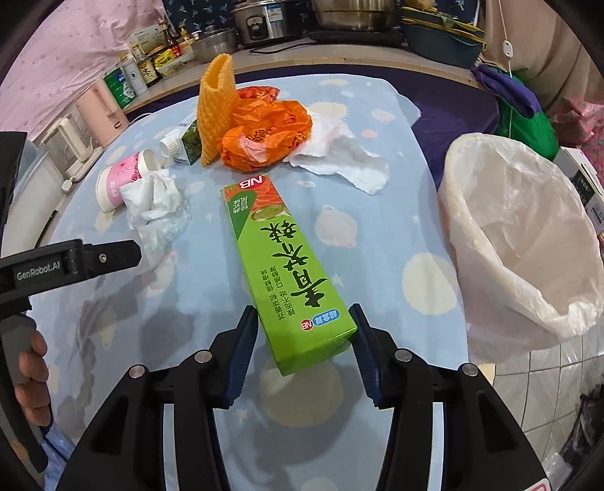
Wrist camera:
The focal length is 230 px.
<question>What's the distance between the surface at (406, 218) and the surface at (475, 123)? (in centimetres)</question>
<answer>58.6</answer>
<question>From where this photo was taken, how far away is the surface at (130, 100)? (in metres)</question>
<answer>0.587</answer>
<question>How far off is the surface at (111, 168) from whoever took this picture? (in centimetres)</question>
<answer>21.8</answer>
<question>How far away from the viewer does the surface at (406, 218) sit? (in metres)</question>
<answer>0.185</answer>
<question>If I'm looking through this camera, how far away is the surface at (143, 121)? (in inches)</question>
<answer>16.9</answer>
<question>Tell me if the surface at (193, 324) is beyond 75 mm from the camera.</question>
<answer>yes</answer>
